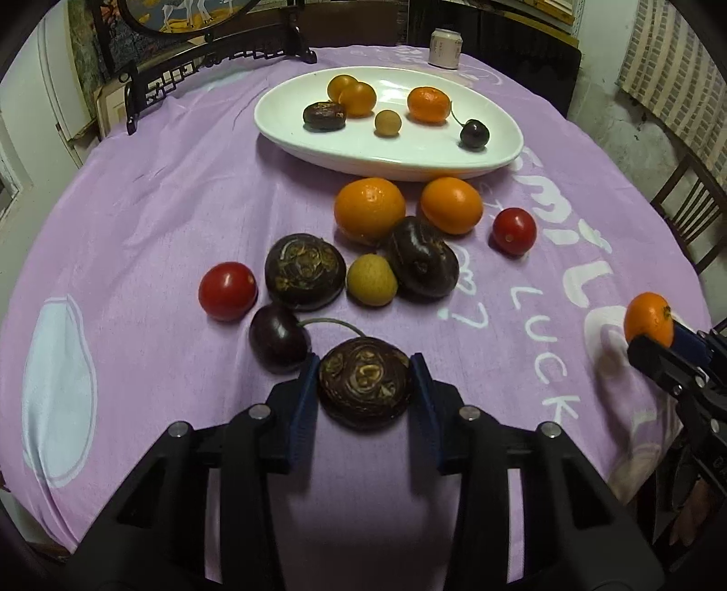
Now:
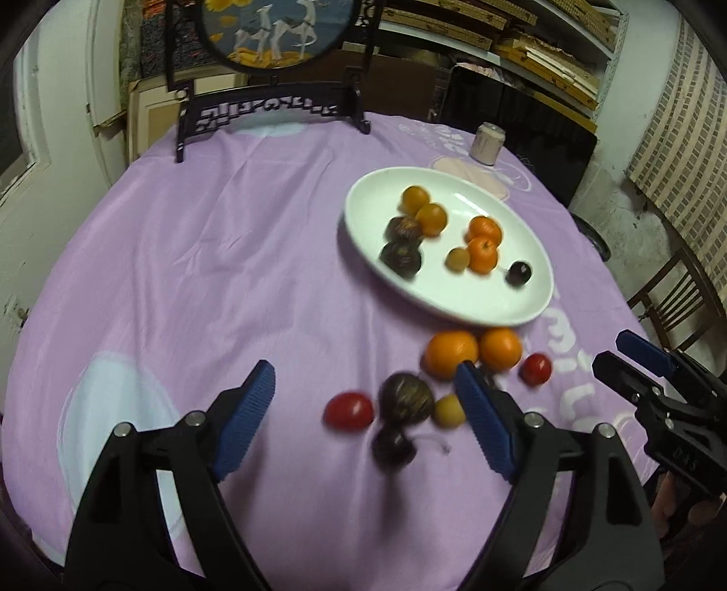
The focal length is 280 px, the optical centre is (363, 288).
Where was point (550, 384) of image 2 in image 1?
[542, 257]
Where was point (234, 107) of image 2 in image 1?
[177, 72]
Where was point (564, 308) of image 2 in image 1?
[551, 177]
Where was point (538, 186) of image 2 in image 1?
[511, 82]
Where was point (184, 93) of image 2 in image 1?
[127, 75]
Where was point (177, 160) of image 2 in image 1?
[130, 132]
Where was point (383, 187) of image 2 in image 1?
[308, 87]
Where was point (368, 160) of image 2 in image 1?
hidden
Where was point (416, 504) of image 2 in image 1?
[324, 428]
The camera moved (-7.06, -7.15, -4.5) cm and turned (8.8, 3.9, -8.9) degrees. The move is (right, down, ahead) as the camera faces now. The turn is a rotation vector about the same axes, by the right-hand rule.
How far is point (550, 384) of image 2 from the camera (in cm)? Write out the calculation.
Same point in image 1: (542, 257)
Lens distortion: too large to triangulate
Depth by eye ~ 22.0 cm
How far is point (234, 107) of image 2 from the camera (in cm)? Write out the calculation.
Same point in image 1: (177, 72)
Lens distortion: too large to triangulate
Depth by eye ~ 40.5 cm
